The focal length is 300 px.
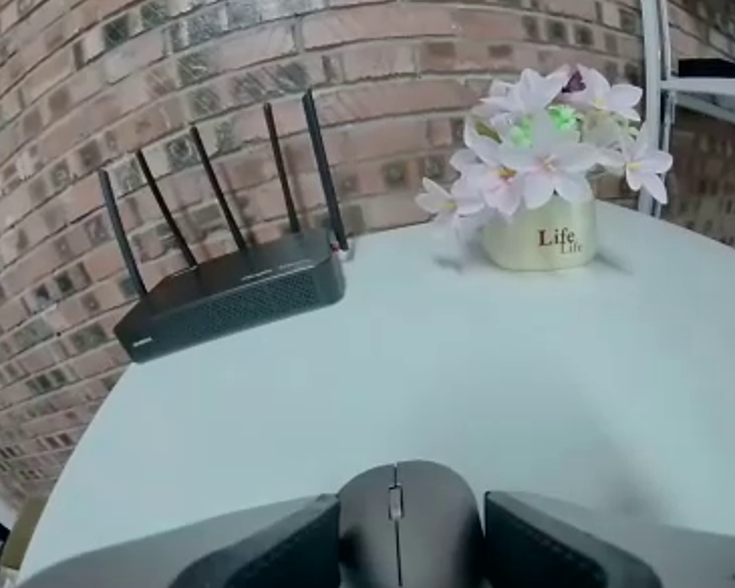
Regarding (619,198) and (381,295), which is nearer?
(381,295)

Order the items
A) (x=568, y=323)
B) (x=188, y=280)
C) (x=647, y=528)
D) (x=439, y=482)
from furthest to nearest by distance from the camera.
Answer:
(x=188, y=280)
(x=568, y=323)
(x=439, y=482)
(x=647, y=528)

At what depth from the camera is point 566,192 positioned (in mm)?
194

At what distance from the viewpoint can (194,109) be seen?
423mm

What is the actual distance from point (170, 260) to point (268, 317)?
34.0cm

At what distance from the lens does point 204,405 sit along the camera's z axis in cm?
20.7

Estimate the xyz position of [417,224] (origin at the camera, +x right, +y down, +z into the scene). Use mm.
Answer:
(86, -124, 532)

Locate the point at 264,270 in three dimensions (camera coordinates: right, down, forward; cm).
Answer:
(-10.2, -2.4, 30.2)

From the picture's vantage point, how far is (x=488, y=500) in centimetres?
8.6

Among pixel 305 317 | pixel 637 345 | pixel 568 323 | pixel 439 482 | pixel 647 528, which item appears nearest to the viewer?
pixel 647 528

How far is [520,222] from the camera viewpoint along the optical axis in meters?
0.271

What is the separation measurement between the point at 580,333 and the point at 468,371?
93 mm

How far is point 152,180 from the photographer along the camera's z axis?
0.386m

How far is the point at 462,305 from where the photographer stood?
25.5 cm

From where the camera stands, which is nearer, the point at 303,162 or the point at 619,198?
the point at 303,162

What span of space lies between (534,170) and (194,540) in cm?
27.3

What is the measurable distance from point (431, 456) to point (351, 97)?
497 mm

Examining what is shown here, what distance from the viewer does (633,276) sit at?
23.7 cm

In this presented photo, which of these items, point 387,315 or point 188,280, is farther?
point 188,280

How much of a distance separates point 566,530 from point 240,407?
0.202 meters

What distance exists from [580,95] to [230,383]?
1.173ft

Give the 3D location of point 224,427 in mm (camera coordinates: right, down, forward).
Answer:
(-97, 85, 183)

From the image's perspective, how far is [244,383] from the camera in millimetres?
221
